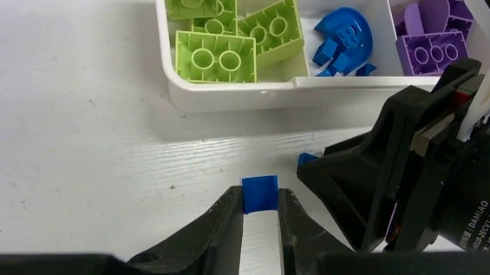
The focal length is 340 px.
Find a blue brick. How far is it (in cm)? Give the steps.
Position in the image: (259, 191)
Edge pixels: (258, 176), (261, 209)
Size in the image = √((261 - 258)² + (209 - 176)²) = 33 px
Real size ≈ 1.5 cm
Depth = focal length · real size / size in the image = 340 · 1.5 / 33 = 15.5 cm
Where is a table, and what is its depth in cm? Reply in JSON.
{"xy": [87, 162], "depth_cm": 20.5}
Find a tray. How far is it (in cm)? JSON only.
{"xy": [260, 94], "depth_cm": 20.5}
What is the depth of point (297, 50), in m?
0.231
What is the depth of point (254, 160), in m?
0.248
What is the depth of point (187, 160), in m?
0.229
